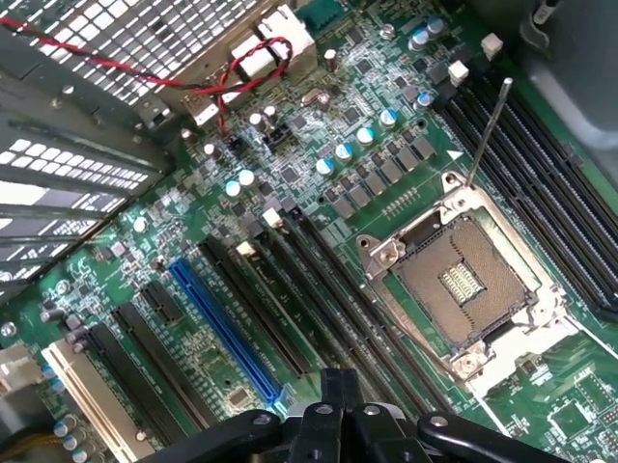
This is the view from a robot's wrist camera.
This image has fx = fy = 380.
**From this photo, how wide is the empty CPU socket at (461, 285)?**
4.8 cm

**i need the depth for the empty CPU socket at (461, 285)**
20.1 cm

